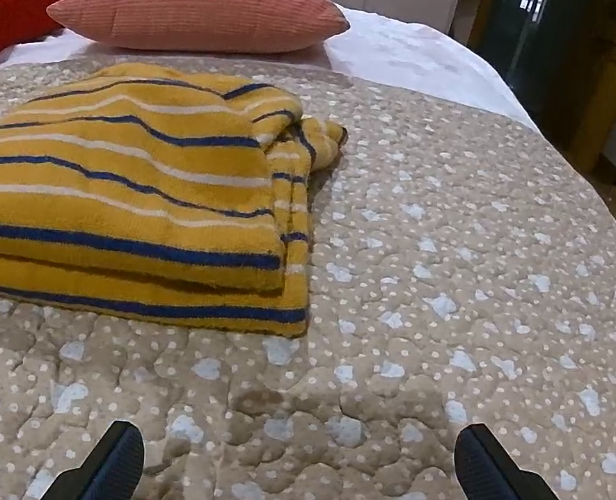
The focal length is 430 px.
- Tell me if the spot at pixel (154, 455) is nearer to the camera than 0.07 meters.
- No
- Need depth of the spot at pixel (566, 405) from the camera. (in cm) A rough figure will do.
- About 18 centimeters
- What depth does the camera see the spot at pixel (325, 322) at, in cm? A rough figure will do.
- About 21 centimeters
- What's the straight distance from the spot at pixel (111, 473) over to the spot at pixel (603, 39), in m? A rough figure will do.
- About 3.08 meters
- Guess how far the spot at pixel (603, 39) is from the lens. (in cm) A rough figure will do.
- About 200 centimeters
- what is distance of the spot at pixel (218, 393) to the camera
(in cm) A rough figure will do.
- About 16 centimeters
